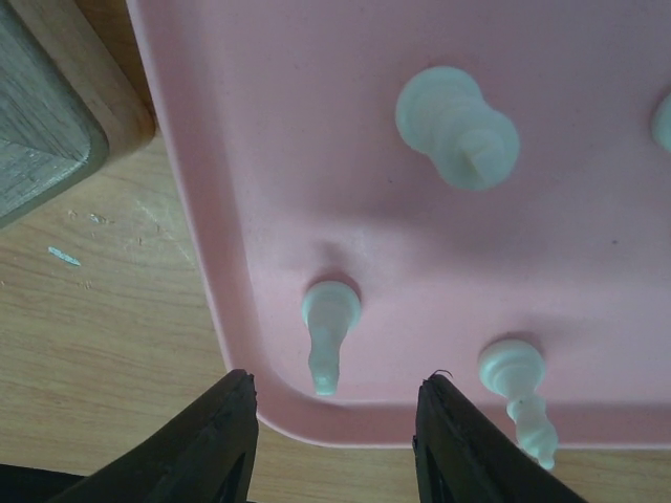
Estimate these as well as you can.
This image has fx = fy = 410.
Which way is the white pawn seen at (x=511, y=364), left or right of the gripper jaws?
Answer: Right
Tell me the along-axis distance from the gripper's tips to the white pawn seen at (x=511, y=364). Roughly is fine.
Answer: Approx. 3 centimetres
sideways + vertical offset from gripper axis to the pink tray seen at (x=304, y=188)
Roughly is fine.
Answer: 1 centimetre to the left, 4 centimetres up
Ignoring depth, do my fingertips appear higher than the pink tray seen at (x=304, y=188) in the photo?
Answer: No
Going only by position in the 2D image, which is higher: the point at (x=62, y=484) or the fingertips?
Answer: The fingertips
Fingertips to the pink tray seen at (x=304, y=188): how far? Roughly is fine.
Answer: Approx. 5 centimetres
